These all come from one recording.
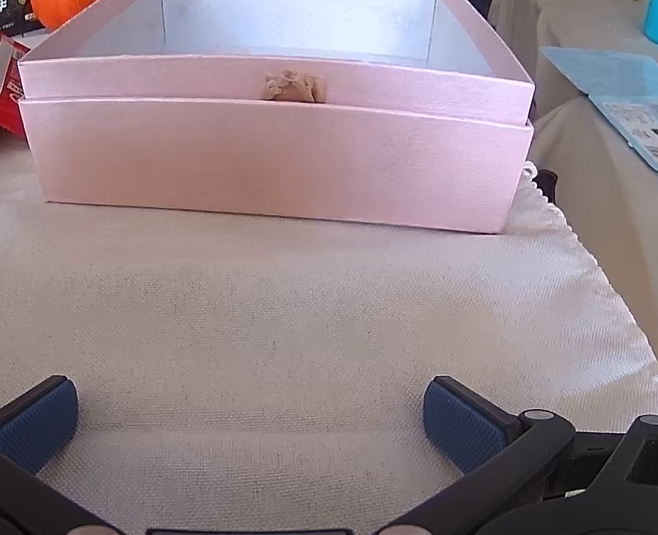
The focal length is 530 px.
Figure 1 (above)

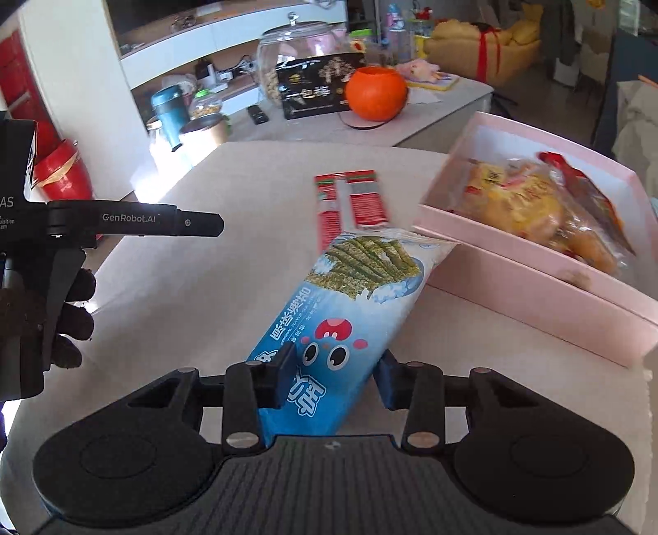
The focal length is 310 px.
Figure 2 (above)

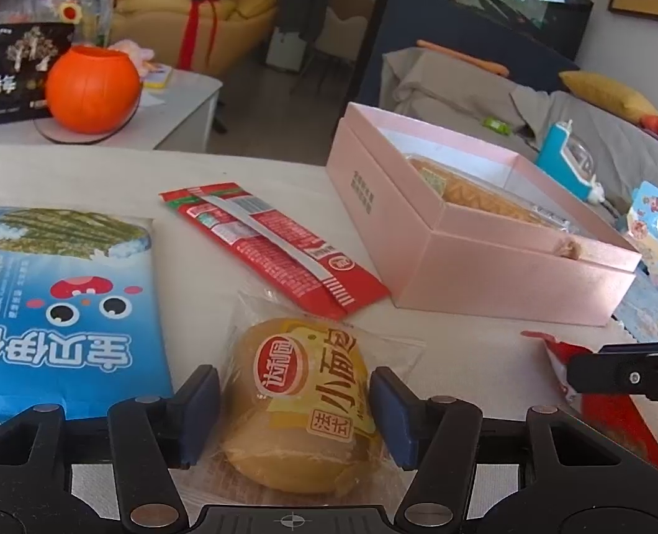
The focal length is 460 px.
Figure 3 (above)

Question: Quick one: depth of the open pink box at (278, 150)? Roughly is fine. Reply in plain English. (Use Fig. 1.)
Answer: It's roughly 187mm from the lens.

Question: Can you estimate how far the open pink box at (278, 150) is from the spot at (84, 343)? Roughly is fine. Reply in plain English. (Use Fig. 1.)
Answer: About 95mm.

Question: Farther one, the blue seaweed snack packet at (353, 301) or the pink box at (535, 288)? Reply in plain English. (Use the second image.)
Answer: It would be the pink box.

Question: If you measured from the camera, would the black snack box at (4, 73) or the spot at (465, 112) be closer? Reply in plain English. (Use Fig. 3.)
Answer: The black snack box at (4, 73) is closest.

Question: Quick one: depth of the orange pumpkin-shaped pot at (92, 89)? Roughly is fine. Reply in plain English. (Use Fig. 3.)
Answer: Maybe 562mm.

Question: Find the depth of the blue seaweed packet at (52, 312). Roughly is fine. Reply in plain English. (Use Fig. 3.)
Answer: It's roughly 153mm from the lens.

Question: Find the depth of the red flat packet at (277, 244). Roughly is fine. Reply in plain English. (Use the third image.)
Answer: Estimated at 255mm.

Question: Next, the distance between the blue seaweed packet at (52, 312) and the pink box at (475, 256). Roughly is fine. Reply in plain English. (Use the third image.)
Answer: I'd say 209mm.

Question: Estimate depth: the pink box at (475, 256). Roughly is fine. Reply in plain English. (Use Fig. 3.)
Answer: Somewhere near 248mm.

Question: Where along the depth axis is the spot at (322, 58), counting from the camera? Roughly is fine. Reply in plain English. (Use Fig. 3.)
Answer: Roughly 3708mm.

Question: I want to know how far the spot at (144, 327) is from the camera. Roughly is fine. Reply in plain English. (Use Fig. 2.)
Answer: Somewhere near 219mm.

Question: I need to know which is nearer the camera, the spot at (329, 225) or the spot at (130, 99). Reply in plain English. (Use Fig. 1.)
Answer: Should be the spot at (130, 99).

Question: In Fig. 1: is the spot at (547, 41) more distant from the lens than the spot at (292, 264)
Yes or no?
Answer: Yes

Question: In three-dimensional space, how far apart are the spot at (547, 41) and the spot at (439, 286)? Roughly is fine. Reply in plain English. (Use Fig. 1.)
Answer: Best guess: 896mm.

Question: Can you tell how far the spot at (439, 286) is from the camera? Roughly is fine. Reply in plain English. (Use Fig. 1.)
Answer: Somewhere near 187mm.

